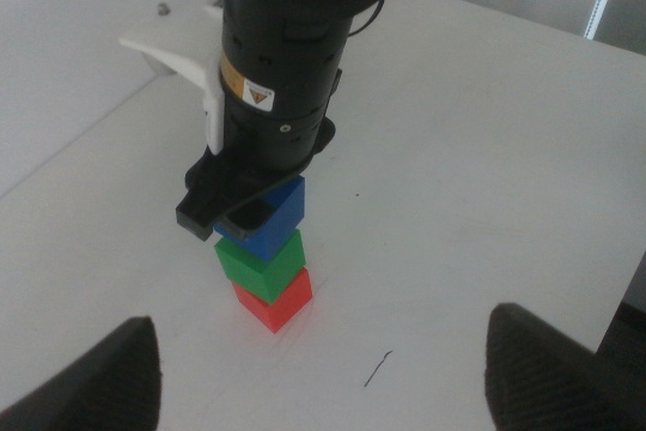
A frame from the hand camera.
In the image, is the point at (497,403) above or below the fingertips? In the image, the point at (497,403) is below the fingertips.
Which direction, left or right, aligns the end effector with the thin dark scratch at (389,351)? Easy: right.
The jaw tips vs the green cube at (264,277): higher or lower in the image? In the image, the jaw tips appear lower than the green cube at (264,277).
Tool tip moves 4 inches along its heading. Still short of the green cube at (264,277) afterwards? yes
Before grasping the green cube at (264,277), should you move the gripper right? no
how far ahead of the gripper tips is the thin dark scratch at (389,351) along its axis It's 30.3 centimeters.
